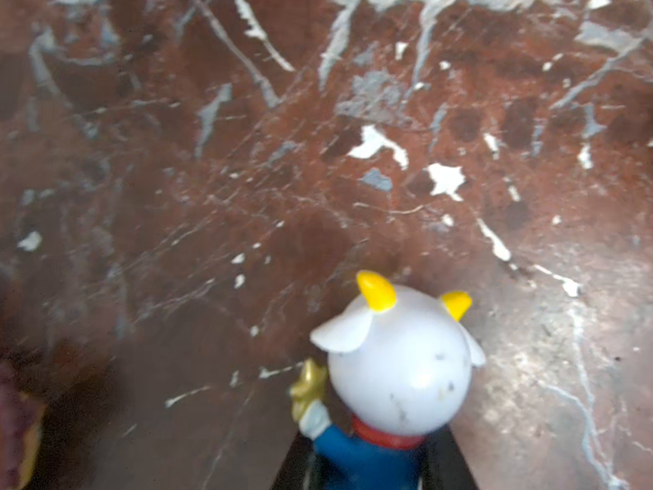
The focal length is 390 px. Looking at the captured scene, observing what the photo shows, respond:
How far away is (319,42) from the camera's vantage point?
11.5 centimetres

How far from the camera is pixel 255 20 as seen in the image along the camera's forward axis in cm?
11.7

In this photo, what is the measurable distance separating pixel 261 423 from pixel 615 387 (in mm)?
104

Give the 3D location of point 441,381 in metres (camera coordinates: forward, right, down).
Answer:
(0.072, 0.021, 0.023)

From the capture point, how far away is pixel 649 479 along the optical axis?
0.11 meters

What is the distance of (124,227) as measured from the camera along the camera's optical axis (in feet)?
0.42

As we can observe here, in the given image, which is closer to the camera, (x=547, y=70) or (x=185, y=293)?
(x=547, y=70)

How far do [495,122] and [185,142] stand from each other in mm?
93

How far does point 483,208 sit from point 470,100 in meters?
0.03

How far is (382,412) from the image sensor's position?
7.5 cm

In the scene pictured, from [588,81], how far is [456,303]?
7.6 centimetres

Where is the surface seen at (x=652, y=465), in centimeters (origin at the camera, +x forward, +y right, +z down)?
(10.9, 9.5, 6.0)

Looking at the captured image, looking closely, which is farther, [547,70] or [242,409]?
[242,409]

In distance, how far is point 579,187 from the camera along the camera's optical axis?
10.6 centimetres

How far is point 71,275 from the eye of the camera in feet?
0.44

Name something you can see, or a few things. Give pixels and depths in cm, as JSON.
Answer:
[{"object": "white-headed figurine", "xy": [395, 386], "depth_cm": 7.3}]

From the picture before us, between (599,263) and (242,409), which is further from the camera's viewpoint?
(242,409)

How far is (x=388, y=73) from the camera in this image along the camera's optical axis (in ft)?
0.37
